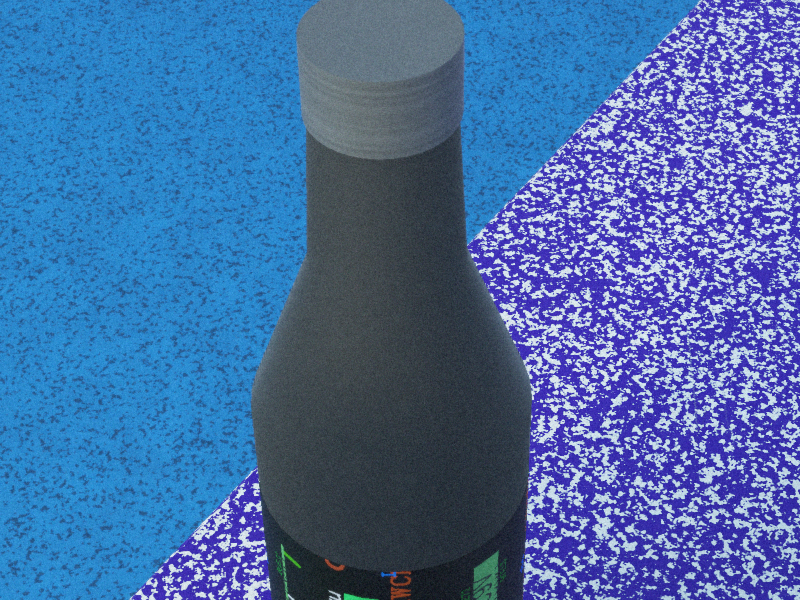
- Need to know how much deeper the surface at (76, 193) is than the surface at (480, 582). Answer in centimeters.
- About 172.9 cm further away.
- is the camera less than 86 cm away from the bottle located at (389, 336)
Answer yes or no.
- yes
- Find the depth of the surface at (261, 258). Answer in centimeters.
- 203.1 cm from the camera.
